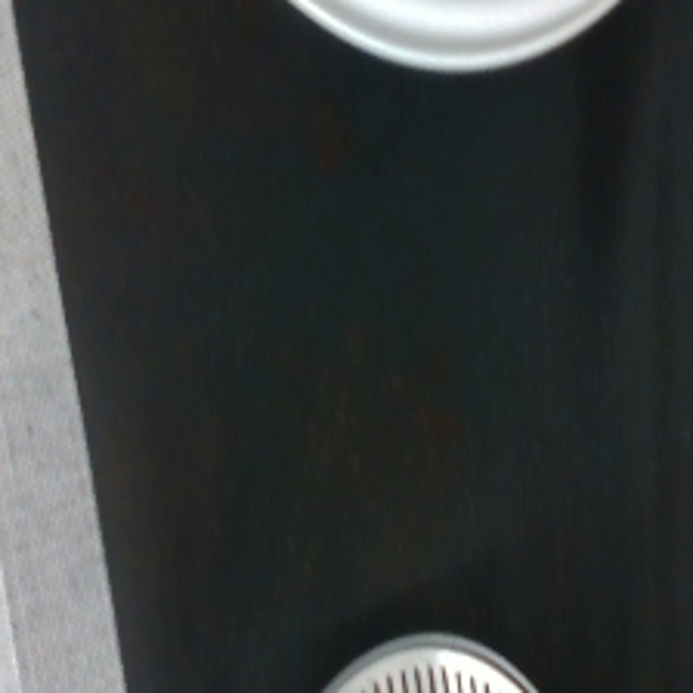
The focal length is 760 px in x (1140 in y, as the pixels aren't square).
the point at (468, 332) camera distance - 35.3 cm
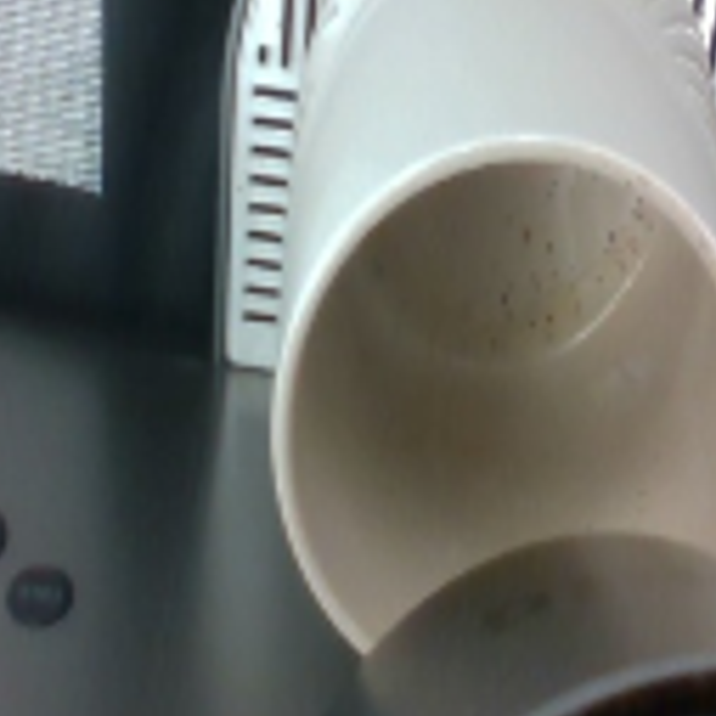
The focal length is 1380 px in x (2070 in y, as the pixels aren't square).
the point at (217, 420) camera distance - 36.5 cm
